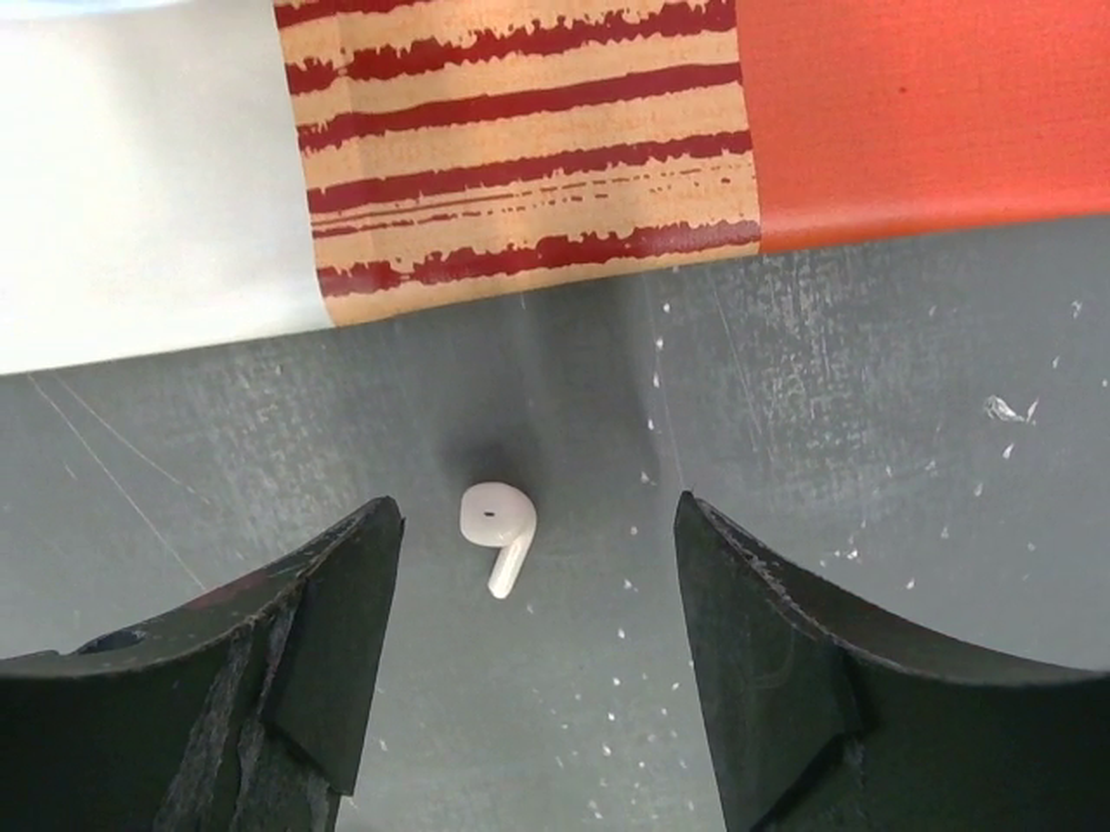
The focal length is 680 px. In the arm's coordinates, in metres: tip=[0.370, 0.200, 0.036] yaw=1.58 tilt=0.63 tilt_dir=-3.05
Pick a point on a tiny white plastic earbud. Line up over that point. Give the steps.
Tiny white plastic earbud: pixel (498, 512)
Spot straight below the gripper: (543, 484)
Error right in the image ~ -0.010 m
Error up in the image ~ -0.004 m
Image right, in the arm's axes = (cos(yaw), sin(yaw)) = (cos(1.58), sin(1.58)) = (-0.009, 1.000)
Image up, in the arm's axes = (-sin(yaw), cos(yaw)) = (-1.000, -0.009)
Move = error right * image right + error up * image up = -0.010 * (-0.009, 1.000) + (-0.004) * (-1.000, -0.009) = (0.004, -0.010) m
New position = tip + move = (0.370, 0.200) + (0.004, -0.010) = (0.374, 0.190) m
Length of the move = sqrt(0.004**2 + (-0.010)**2) = 0.011 m
Lined up before moving (within 0.02 m)? 0.011 < 0.02, so yes
